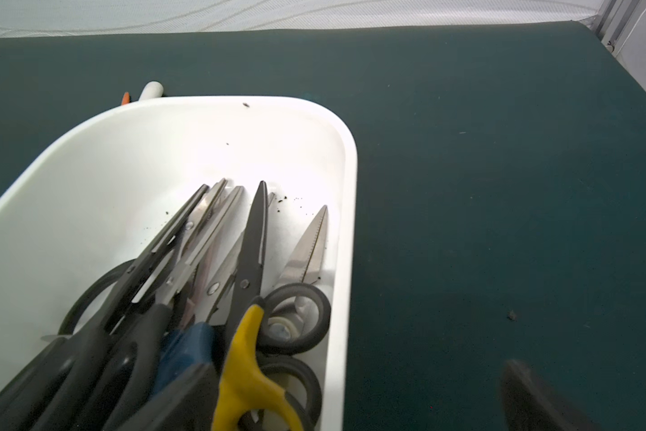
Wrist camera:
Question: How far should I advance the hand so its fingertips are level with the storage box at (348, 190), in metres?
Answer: 0.066

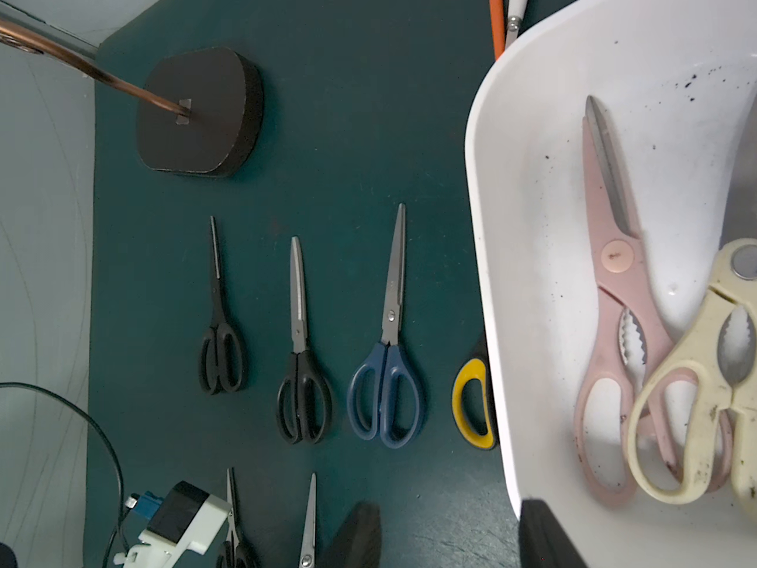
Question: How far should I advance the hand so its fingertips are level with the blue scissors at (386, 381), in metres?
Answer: 0.178

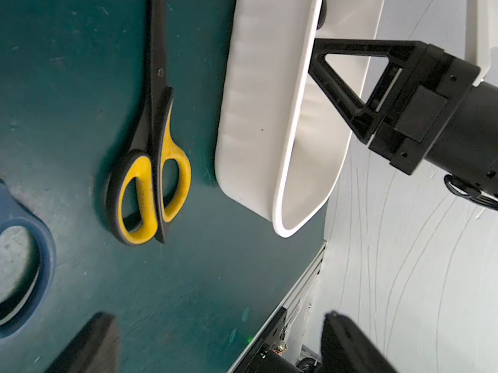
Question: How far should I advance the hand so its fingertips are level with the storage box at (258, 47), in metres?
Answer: 0.158

